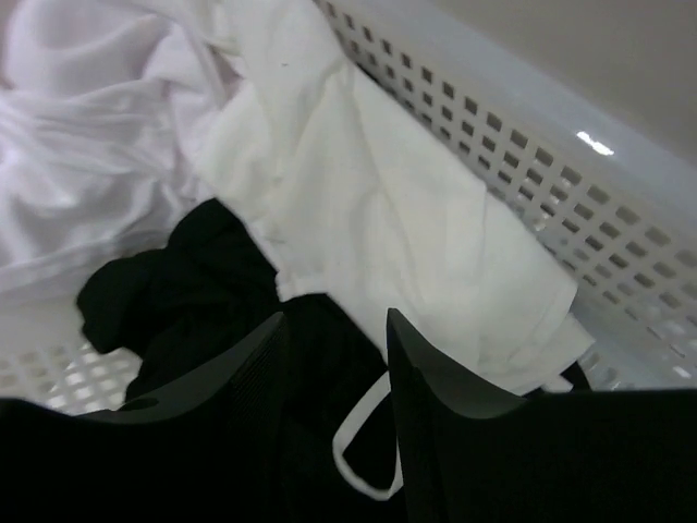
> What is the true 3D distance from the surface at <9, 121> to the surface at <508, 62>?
21 cm
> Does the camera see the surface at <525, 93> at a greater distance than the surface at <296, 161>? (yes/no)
no
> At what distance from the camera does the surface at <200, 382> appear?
9 cm
